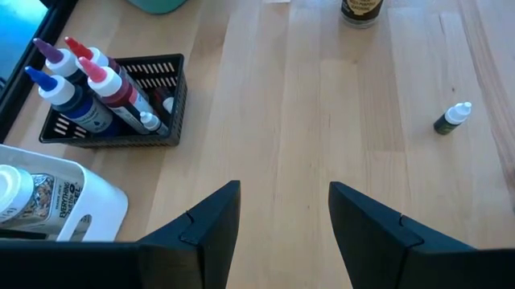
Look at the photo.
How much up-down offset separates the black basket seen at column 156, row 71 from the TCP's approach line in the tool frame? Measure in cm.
3.3 cm up

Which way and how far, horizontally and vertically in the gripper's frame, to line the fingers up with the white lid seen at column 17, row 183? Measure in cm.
19.4 cm to the left, then 3.7 cm down

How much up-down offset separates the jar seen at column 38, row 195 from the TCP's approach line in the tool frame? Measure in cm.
5.3 cm down

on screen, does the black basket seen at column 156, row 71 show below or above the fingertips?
above

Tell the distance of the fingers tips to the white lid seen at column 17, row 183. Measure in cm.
about 21.1 cm

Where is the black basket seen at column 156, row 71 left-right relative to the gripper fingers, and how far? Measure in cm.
14.3 cm to the left

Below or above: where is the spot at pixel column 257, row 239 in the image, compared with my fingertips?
below

